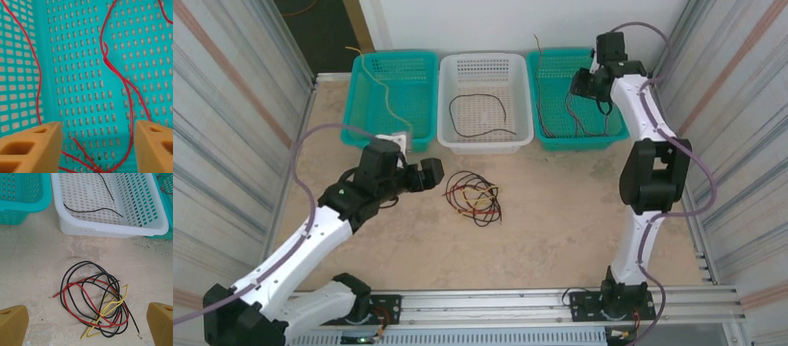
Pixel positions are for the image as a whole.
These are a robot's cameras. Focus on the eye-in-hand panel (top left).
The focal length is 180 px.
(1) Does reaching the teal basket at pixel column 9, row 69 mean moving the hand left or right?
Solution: The teal basket at pixel column 9, row 69 lies to the gripper's left.
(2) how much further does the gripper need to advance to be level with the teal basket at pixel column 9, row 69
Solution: The along-axis distance from the fingertips to the teal basket at pixel column 9, row 69 works out to 115 millimetres.
